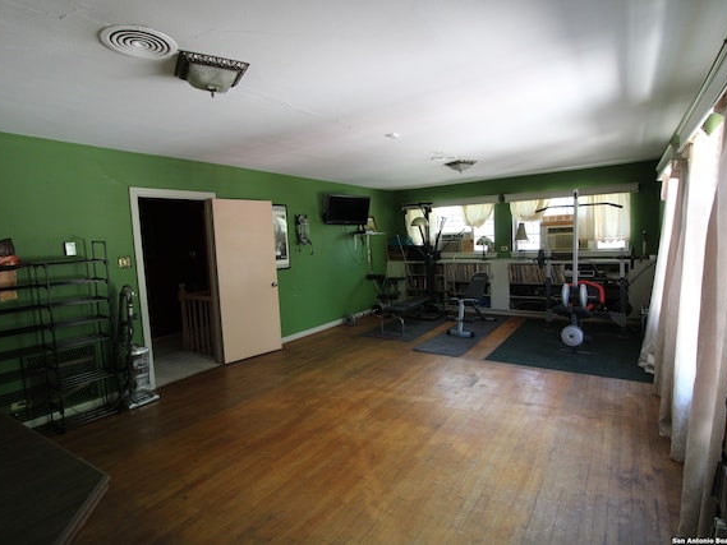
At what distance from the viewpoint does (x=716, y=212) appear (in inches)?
74.6

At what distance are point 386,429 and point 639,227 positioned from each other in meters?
5.50

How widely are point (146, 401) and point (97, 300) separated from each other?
109cm

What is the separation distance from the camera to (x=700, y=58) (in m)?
2.13

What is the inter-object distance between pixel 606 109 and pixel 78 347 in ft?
16.8

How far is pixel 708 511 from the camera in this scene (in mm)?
1614

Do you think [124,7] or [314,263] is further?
[314,263]

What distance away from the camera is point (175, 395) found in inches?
152

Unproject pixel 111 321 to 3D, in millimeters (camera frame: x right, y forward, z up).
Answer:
(-2467, 3719, -477)

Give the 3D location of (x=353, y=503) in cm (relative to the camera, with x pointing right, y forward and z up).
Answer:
(-6, 214, -133)

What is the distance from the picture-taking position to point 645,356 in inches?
155

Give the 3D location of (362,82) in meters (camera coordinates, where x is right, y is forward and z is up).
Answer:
(-0.01, 2.38, 1.22)

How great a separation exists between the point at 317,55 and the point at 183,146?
236 centimetres

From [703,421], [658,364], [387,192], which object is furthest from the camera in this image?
[387,192]

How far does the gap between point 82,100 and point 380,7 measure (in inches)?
84.3

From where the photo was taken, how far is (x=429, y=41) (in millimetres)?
1905

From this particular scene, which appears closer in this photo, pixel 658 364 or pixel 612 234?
pixel 658 364

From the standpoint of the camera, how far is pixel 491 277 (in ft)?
22.5

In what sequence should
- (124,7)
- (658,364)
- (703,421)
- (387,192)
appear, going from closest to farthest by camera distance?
(124,7) → (703,421) → (658,364) → (387,192)

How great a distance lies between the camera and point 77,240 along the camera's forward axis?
3.54 m

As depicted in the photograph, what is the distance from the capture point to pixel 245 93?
2.51 meters

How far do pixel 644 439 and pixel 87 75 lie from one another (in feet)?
14.1

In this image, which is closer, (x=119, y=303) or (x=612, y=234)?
(x=119, y=303)
